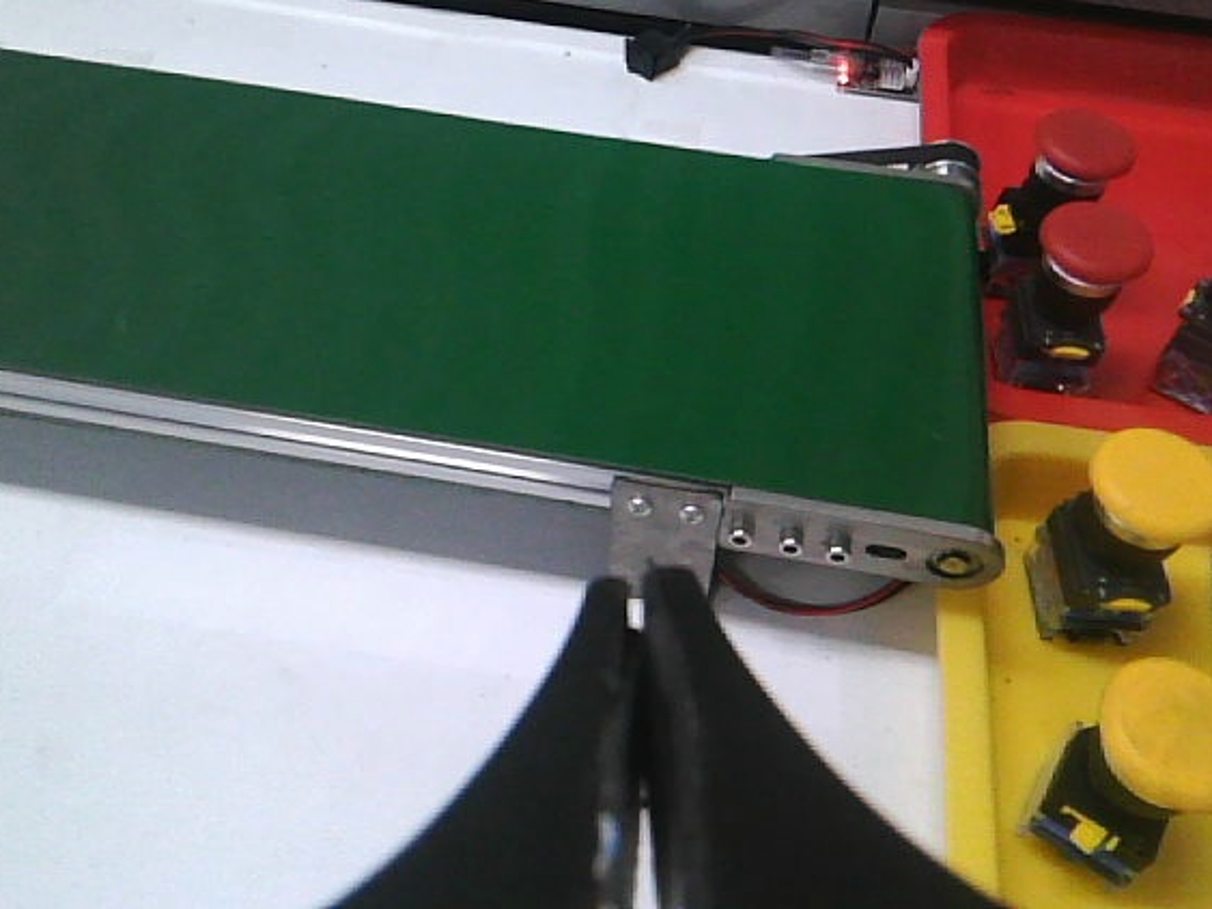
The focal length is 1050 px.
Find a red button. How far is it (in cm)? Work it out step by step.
Pixel: (1081, 143)
Edges: (1039, 126), (1133, 164)
Apparent size = sqrt((1133 - 1039)**2 + (164 - 126)**2) = 101 px
Real size ~ 3.7 cm
Depth = focal length * real size / apparent size = 1050 * 3.7 / 101 = 38.5 cm
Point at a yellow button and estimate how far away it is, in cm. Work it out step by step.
Pixel: (1178, 737)
Edges: (1154, 802), (1205, 674)
Apparent size = sqrt((1205 - 1154)**2 + (802 - 674)**2) = 138 px
Real size ~ 3.5 cm
Depth = focal length * real size / apparent size = 1050 * 3.5 / 138 = 26.6 cm
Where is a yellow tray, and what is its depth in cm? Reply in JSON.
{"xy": [1019, 688], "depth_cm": 34.1}
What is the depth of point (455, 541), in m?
0.373
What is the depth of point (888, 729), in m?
0.336
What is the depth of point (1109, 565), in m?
0.322
